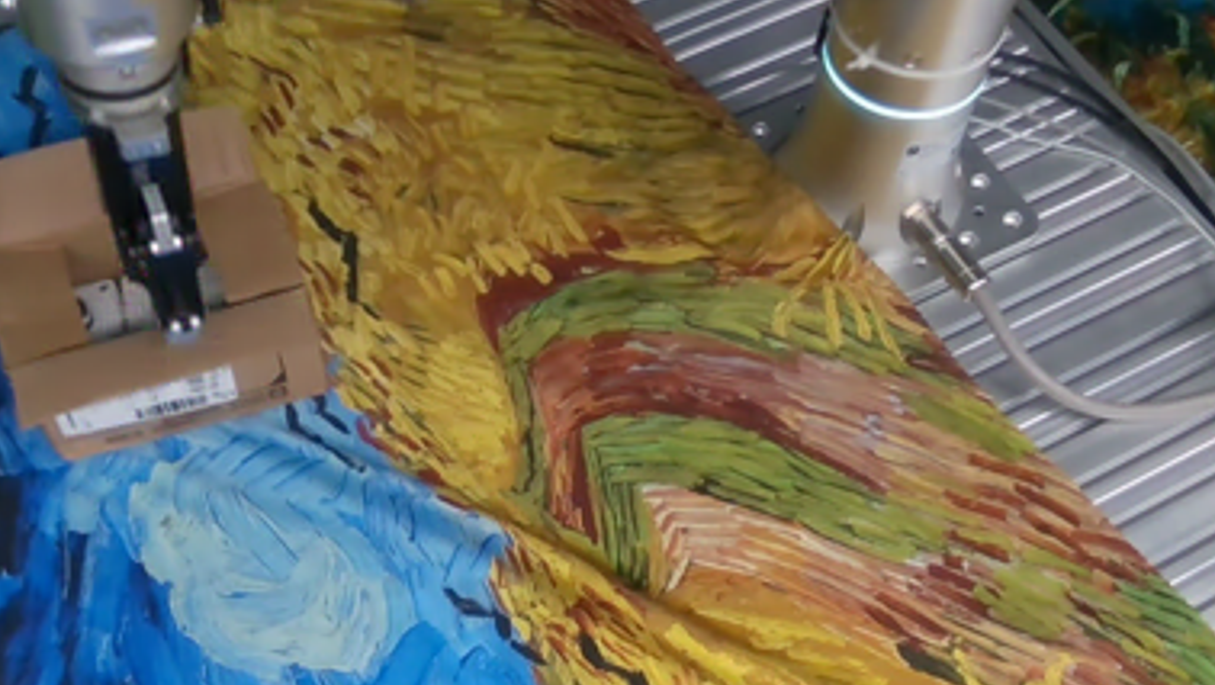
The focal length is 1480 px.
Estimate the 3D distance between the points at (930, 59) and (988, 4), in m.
0.055
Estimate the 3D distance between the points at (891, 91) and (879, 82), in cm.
1.2
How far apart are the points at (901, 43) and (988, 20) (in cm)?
5.9
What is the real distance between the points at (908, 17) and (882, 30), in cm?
2.5
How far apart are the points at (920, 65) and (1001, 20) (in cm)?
6.1
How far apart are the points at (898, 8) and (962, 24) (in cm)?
4.5
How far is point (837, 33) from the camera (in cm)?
109.1
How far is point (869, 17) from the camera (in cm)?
104.1
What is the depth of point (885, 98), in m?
1.085
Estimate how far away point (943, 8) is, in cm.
100.2
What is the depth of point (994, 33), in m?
1.042
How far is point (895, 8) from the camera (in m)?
1.018
